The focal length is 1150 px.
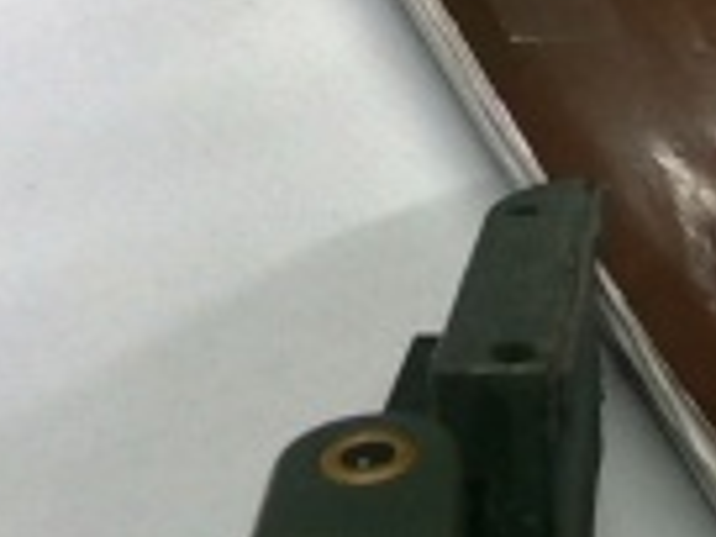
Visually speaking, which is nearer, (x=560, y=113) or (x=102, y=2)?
(x=560, y=113)

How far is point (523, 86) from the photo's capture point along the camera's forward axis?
0.103 m

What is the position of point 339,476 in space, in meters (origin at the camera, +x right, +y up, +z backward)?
(-0.001, -0.012, -0.068)

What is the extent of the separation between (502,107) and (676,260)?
0.85 inches

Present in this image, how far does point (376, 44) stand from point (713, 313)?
0.165 ft

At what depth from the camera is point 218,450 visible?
0.107 metres

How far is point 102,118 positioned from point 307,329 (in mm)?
30

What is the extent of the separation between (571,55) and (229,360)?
42 millimetres

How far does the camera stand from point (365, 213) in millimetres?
117

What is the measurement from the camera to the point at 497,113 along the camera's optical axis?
106mm

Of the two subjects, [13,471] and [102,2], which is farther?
[102,2]

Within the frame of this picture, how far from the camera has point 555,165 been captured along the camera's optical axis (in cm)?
10.0

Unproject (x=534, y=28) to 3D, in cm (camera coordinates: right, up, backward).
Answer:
(1.7, 2.3, -10.8)

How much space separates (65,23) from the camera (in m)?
0.126

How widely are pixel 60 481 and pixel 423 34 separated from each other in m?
0.056

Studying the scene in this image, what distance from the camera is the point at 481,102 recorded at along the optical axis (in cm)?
10.9

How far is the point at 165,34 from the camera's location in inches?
4.94

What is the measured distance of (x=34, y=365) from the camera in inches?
4.34

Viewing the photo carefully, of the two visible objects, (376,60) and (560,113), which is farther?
(376,60)

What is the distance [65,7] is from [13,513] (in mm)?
52

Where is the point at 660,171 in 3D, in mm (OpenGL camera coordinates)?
(28, 9, -102)
